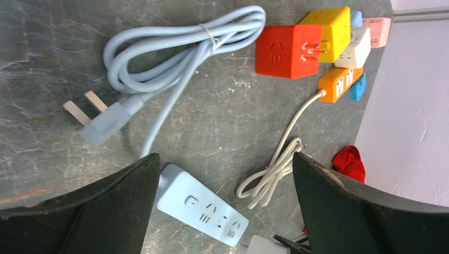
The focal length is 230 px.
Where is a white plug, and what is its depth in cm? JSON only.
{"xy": [352, 57], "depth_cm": 43.0}
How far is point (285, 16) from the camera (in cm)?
32.3
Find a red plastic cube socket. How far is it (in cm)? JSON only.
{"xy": [287, 43], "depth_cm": 25.8}
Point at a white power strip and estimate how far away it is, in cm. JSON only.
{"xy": [186, 200], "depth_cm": 23.6}
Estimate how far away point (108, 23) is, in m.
0.172
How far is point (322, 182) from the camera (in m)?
0.100
